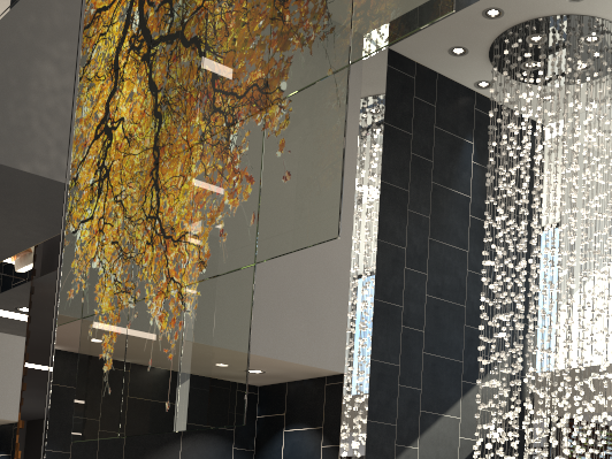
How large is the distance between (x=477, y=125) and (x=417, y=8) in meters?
7.47

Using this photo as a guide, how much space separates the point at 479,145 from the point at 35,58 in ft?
26.9

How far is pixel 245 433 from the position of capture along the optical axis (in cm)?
946

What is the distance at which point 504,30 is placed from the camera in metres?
9.41

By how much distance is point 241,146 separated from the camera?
12.3ft

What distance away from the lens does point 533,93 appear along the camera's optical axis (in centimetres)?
976

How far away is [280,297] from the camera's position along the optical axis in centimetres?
842

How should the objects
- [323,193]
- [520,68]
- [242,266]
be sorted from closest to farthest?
1. [323,193]
2. [242,266]
3. [520,68]

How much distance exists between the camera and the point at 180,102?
4.21 metres

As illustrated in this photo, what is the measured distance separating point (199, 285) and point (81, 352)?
98 cm

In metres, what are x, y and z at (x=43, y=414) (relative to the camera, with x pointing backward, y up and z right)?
(-2.38, -0.44, -0.64)

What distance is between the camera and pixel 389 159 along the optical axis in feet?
31.4

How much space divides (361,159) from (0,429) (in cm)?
722

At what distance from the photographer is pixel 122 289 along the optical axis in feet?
14.0

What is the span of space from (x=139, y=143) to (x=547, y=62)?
6.32 m

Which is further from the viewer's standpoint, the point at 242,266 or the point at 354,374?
the point at 354,374

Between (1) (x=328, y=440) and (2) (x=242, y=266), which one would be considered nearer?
(2) (x=242, y=266)

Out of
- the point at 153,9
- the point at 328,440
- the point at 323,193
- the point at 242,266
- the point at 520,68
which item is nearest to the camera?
the point at 323,193

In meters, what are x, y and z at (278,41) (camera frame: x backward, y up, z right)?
(-3.71, 0.64, -0.09)

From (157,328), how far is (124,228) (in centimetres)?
60

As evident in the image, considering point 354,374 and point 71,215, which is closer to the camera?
point 71,215

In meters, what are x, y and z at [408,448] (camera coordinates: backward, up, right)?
(-9.00, -2.00, 0.96)

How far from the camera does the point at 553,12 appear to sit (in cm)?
906
